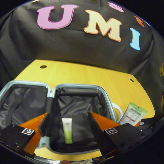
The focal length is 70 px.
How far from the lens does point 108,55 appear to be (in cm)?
58.5

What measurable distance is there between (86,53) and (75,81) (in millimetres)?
298

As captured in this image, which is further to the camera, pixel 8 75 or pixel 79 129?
pixel 8 75

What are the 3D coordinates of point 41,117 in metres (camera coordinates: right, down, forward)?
(-0.069, 0.071, 0.099)

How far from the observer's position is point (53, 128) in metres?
0.175

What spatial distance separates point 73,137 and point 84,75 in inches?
17.96

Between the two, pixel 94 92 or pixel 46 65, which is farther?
pixel 46 65

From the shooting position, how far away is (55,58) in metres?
0.586

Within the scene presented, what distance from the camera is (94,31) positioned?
427 mm

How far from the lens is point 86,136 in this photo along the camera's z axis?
7.73 inches

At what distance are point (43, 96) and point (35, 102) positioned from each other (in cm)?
4.5

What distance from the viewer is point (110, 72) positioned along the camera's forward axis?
2.246ft

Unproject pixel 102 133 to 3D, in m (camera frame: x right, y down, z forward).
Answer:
(0.030, 0.071, 0.066)

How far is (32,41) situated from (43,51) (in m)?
0.152

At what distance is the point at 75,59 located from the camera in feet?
2.018

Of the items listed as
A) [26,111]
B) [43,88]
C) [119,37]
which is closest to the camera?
[26,111]

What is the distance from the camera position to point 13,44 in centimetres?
35.5
